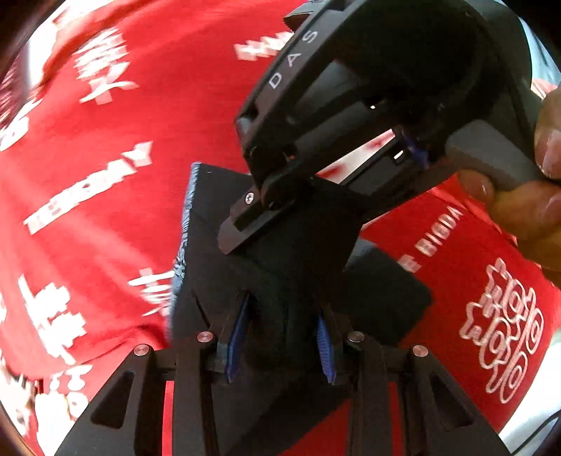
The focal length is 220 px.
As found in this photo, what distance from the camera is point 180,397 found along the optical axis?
46 millimetres

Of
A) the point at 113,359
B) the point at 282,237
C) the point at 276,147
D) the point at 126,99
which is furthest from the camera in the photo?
the point at 113,359

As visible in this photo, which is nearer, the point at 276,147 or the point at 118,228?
the point at 276,147

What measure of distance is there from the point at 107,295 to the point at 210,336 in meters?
0.359

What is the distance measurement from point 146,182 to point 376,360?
0.320m

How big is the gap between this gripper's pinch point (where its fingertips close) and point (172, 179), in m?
0.237

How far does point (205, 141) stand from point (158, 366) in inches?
11.13

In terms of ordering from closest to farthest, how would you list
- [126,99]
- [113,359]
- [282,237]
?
[282,237] < [126,99] < [113,359]

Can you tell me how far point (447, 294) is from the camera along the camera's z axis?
220mm

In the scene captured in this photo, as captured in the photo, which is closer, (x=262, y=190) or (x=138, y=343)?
(x=262, y=190)

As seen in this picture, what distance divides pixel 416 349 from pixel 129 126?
1.209 ft

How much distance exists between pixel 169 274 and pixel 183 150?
0.627ft

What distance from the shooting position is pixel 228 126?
0.896 ft

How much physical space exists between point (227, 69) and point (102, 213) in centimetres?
28.1

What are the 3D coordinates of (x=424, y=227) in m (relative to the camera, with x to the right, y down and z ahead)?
(0.238, -0.021, 0.308)

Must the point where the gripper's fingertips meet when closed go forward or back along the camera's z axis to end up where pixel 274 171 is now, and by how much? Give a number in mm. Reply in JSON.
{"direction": "back", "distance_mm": 51}

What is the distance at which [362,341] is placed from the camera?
2.85 inches

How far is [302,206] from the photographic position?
0.110m

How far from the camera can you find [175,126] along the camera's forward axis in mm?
245

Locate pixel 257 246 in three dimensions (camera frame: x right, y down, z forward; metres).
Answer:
(-0.013, 0.004, 0.119)

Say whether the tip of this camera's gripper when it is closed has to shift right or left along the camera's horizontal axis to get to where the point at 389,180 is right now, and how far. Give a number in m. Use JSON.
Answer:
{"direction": "right", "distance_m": 0.053}

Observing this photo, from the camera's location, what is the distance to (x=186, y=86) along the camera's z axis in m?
0.227

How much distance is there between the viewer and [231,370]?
68 mm

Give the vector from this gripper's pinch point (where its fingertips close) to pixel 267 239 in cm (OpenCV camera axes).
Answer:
(-0.7, -3.5, -1.4)

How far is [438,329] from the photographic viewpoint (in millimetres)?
196

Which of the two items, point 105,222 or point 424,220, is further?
point 424,220

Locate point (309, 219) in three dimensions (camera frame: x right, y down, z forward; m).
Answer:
(0.014, -0.010, 0.111)
